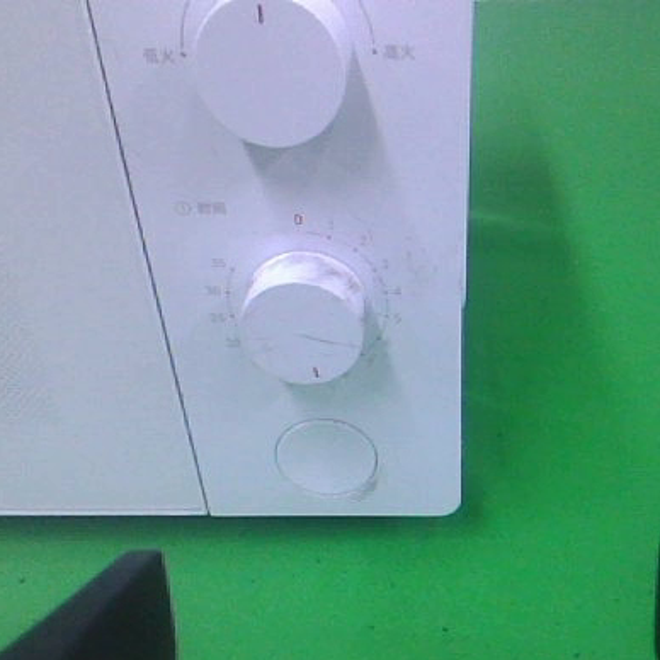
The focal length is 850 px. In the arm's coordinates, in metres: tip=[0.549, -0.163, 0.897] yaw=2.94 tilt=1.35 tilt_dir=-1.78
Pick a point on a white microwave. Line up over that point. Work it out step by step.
White microwave: pixel (11, 257)
Going straight down, the gripper lands: below the picture
Error right in the picture: about -0.112 m
Error up in the picture: about 0.150 m
Picture right, in the arm's axes = (cos(yaw), sin(yaw)) = (cos(2.94), sin(2.94)) = (-0.980, 0.200)
Picture up, in the arm's axes = (-sin(yaw), cos(yaw)) = (-0.200, -0.980)
Move = error right * picture right + error up * picture up = -0.112 * (-0.980, 0.200) + 0.150 * (-0.200, -0.980) = (0.080, -0.169) m
Goal = tip + move = (0.549, -0.163) + (0.080, -0.169) = (0.629, -0.332) m
Length of the move = sqrt(0.080^2 + (-0.169)^2) = 0.187 m
Lined up already (within 0.02 m)? 0.187 >= 0.02, so no
